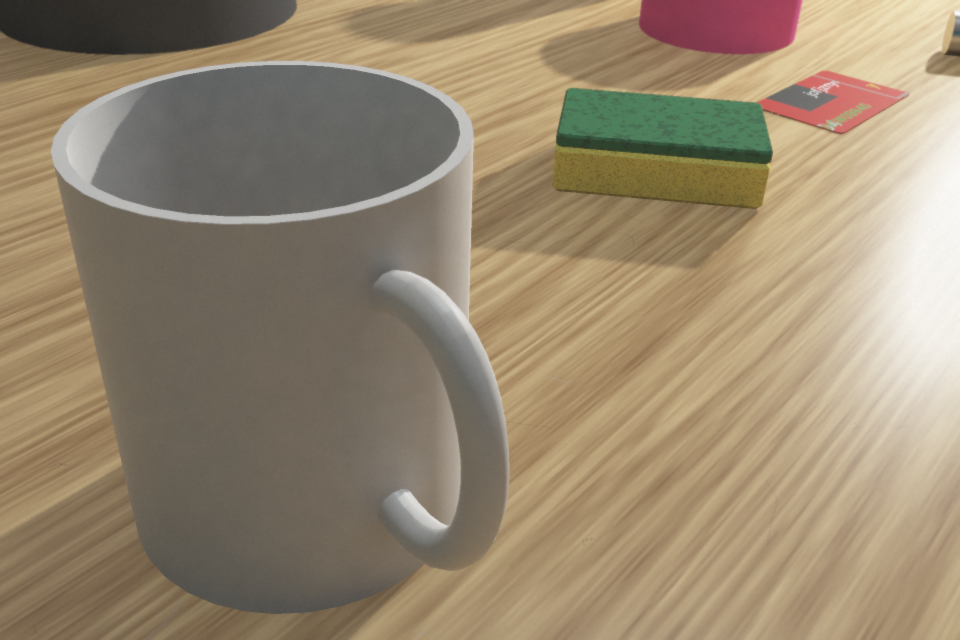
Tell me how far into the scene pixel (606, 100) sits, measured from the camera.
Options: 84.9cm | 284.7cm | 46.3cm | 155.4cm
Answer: 46.3cm
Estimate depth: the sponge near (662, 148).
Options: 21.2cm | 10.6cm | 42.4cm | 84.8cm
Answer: 42.4cm
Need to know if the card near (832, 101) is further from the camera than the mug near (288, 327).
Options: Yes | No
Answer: Yes
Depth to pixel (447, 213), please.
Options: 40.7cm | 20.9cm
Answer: 20.9cm
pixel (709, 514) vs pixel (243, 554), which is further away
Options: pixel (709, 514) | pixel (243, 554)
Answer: pixel (709, 514)
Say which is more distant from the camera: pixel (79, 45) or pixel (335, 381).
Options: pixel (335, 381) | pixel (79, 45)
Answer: pixel (79, 45)
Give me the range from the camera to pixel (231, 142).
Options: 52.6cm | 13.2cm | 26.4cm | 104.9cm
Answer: 26.4cm
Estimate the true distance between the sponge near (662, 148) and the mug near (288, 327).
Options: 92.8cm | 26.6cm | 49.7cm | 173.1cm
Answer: 26.6cm
